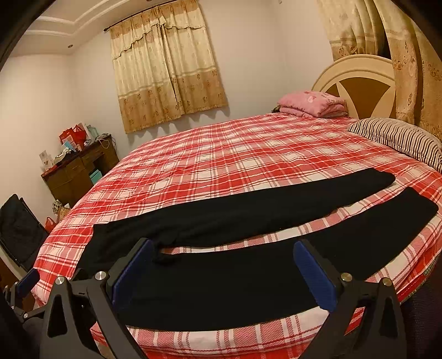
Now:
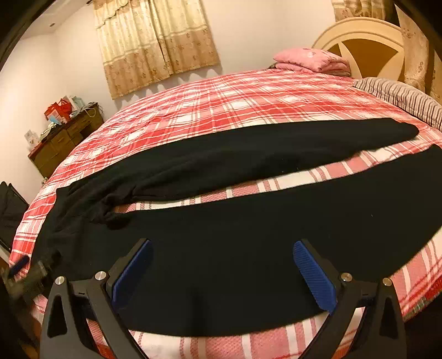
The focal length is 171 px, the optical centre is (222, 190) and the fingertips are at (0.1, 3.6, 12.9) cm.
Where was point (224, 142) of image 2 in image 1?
[240, 206]
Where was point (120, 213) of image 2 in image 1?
[167, 254]
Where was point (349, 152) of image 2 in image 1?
[329, 209]
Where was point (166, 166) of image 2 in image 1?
[200, 221]
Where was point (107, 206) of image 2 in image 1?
[156, 249]
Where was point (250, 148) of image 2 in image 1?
[259, 212]
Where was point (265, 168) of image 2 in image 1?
[269, 228]
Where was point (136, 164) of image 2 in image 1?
[173, 216]
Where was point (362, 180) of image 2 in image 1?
[334, 231]
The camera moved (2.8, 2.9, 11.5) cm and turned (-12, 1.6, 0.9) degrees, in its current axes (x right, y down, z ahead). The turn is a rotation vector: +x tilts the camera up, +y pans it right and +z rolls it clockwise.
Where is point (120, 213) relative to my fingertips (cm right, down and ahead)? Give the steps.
Same point in image 1: (167, 254)
Lens distortion: too large to triangulate
Estimated depth ≈ 19.5 cm
Right of the camera ≈ -13.4 cm
Down from the camera ≈ 3.0 cm
Offset = (right, down, depth) - fingertips = (-13.4, 3.0, 19.5) - (0.1, 3.6, 12.9) = (-13.5, -0.6, 6.6) cm
Between the fingers? no
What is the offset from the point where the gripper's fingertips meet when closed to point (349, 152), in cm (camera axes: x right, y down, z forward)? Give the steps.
Same point in image 1: (329, 209)
Lens distortion: too large to triangulate
Estimated depth ≈ 19.2 cm
Right of the camera ≈ 18.6 cm
Down from the camera ≈ -5.6 cm
Offset = (right, down, depth) - fingertips = (18.6, -5.6, 19.2) - (0.1, 3.6, 12.9) = (18.5, -9.2, 6.3) cm
Between the fingers? no
